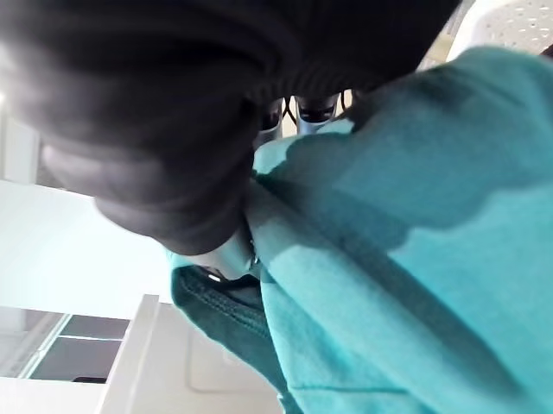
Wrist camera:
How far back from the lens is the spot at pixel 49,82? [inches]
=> 1.8 inches
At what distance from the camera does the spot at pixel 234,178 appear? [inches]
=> 3.0 inches
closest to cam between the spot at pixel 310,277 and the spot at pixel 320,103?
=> the spot at pixel 310,277
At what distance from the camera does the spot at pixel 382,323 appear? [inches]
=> 3.0 inches
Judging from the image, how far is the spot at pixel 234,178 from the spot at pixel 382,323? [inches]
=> 2.3 inches
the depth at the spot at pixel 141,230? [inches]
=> 3.0 inches
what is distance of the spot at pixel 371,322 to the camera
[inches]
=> 3.0 inches
